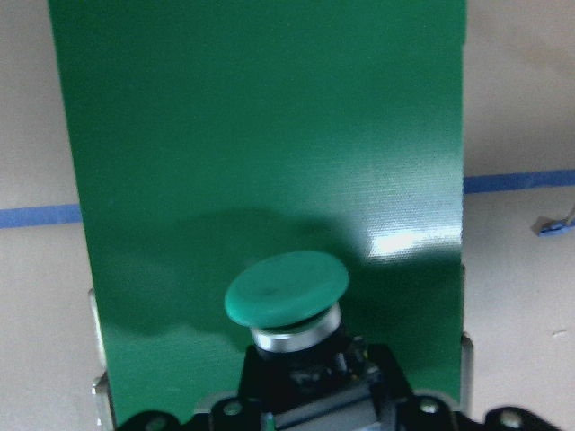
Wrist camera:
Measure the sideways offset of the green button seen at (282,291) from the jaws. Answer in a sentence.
Centering the tool tip on the green button seen at (282,291) calls for a sideways translation of 15 mm left.
